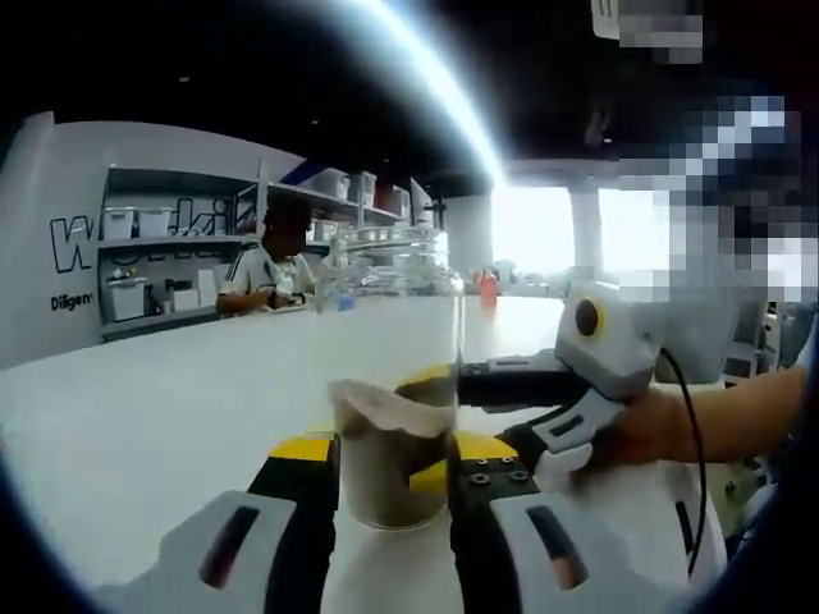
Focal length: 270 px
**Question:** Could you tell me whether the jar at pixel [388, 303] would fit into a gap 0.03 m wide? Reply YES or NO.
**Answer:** NO

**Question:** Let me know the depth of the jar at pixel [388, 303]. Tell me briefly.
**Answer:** Depth: 0.096 m.

